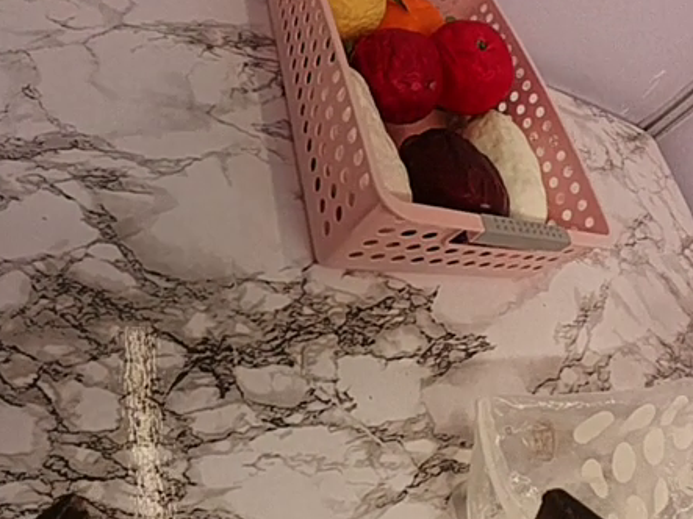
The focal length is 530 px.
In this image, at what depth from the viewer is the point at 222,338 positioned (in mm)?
263

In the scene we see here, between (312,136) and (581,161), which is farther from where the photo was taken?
(581,161)

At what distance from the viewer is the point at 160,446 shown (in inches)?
8.73

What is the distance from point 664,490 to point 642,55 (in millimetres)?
575

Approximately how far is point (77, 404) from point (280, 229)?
0.155 m

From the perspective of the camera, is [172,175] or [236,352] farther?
[172,175]

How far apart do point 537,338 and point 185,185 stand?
27.5 centimetres

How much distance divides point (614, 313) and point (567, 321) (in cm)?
8.1

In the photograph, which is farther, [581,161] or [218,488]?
[581,161]

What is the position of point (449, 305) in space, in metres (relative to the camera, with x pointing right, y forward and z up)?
(0.070, 0.352, -0.031)

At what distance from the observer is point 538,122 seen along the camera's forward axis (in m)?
0.405

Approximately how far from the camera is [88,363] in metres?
0.222

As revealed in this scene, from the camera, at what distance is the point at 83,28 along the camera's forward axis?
0.308 meters

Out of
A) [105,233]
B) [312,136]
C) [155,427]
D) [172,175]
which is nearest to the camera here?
[155,427]

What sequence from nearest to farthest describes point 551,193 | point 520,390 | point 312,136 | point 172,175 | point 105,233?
point 105,233 → point 172,175 → point 312,136 → point 520,390 → point 551,193

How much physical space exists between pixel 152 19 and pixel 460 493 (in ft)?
1.256

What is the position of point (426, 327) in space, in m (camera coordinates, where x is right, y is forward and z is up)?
(0.051, 0.332, -0.043)

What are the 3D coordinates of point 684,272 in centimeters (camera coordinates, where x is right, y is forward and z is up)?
(44.0, 59.2, -1.8)

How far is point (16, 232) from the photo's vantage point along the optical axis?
0.230 meters

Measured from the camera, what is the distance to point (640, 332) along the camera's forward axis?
46.9cm

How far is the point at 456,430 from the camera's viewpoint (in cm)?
30.6

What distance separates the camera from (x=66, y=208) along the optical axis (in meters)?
0.249

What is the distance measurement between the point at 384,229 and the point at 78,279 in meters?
0.157
